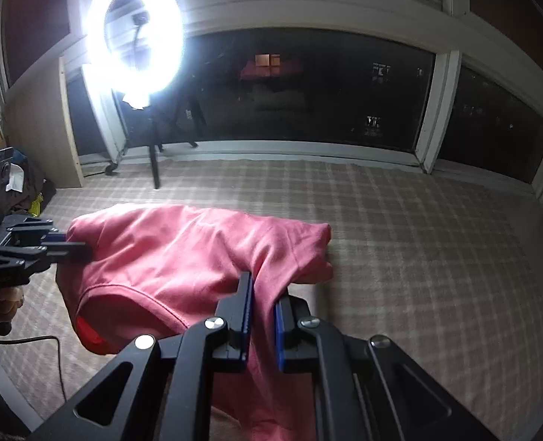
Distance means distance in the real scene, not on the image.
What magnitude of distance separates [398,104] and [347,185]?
0.276 metres

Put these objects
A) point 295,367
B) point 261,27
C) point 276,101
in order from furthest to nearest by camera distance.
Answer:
1. point 276,101
2. point 261,27
3. point 295,367

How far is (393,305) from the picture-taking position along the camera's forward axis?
28.8 cm

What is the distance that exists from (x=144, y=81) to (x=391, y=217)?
561 mm

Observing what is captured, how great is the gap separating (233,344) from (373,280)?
30.3 cm

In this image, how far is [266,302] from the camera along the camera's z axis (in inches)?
4.21

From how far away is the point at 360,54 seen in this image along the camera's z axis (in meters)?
0.401

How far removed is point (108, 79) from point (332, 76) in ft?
1.686

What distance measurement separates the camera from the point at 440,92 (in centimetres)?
38.3

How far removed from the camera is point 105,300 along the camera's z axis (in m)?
0.139

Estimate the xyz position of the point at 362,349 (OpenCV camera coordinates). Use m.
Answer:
(0.034, 0.047, 0.070)

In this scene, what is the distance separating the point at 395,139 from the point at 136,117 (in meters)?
0.765

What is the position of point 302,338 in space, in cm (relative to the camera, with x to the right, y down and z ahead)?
(1.2, 4.5, 7.9)

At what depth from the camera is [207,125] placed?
22.96 inches

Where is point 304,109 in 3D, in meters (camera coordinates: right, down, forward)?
(0.086, -0.280, 0.528)

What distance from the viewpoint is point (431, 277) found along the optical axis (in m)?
0.311

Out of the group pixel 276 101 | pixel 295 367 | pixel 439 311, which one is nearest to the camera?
pixel 295 367

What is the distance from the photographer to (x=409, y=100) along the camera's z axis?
18.00 inches

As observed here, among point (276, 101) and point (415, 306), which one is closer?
point (415, 306)

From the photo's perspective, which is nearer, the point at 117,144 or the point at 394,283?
the point at 394,283

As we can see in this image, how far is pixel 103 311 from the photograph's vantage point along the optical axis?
0.462ft

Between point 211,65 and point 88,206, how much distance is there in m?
0.489

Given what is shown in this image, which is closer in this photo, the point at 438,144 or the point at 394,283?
the point at 394,283
